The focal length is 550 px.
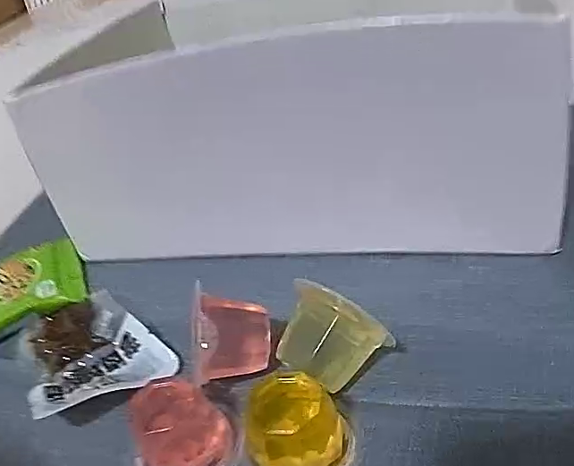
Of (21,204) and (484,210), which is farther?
(21,204)

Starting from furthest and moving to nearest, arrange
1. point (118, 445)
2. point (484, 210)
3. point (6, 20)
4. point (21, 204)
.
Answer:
point (6, 20) → point (21, 204) → point (484, 210) → point (118, 445)

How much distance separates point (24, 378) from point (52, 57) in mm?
368

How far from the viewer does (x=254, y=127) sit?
0.250 metres

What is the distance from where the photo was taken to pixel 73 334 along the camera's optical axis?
0.850 ft

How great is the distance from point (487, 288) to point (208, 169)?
0.478 ft

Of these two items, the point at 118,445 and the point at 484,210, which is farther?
the point at 484,210

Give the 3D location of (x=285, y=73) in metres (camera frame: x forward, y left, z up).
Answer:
(0.229, 0.001, 0.068)

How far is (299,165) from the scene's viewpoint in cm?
25.7

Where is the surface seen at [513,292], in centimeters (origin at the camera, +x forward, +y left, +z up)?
(23.5, -10.3, -2.5)

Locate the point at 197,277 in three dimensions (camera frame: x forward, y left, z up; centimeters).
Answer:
(29.6, 4.9, -2.4)

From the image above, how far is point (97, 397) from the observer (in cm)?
23.9

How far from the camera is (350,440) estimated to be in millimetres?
192

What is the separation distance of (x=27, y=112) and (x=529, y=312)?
10.72 inches

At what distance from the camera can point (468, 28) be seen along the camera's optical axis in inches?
7.76

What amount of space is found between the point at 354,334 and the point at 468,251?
0.094 metres

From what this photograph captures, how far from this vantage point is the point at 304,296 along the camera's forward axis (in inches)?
8.58

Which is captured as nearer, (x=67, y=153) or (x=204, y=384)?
(x=204, y=384)

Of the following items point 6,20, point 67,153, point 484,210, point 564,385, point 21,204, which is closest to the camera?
point 564,385

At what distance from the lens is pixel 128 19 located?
1.290 ft

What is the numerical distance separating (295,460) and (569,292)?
0.484 ft

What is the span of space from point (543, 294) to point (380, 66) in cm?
12.4

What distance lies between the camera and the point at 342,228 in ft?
0.898
